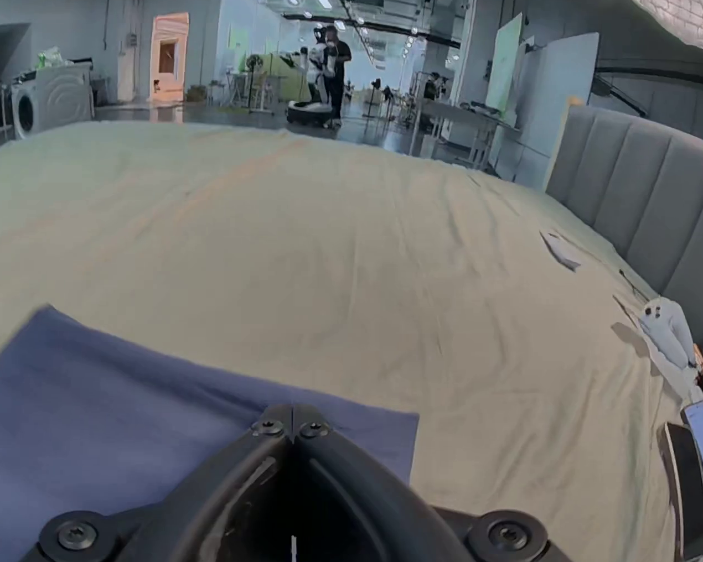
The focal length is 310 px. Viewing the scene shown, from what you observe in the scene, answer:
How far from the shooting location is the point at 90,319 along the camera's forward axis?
0.177 meters

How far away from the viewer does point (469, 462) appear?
169 millimetres

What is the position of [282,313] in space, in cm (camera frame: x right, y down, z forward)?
(-5.4, 2.6, 23.9)

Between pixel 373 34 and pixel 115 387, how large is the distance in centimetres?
757.8

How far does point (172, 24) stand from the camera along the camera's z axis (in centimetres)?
461.9

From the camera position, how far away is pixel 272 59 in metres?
4.986

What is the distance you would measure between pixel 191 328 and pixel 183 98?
7.440 m

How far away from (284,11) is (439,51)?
3.567 meters

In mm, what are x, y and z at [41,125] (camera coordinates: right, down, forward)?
(-2309, -1213, 1371)

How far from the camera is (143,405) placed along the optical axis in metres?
0.141

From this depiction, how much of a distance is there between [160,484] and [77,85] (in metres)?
3.063

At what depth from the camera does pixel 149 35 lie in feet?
15.014

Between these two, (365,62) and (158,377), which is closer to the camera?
(158,377)

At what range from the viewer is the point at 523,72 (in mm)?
2992

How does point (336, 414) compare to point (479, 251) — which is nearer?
point (336, 414)

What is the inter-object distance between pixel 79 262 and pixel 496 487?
0.382 m

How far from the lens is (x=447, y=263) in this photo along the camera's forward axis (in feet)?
1.220

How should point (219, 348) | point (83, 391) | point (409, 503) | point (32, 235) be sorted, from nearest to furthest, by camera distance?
point (409, 503) < point (83, 391) < point (219, 348) < point (32, 235)

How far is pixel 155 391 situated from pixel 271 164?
0.518 m

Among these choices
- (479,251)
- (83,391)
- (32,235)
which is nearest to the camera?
(83,391)

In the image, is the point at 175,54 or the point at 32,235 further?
the point at 175,54

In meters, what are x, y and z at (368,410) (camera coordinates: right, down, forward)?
(0.012, 0.080, 0.186)

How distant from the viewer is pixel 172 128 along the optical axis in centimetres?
79.9
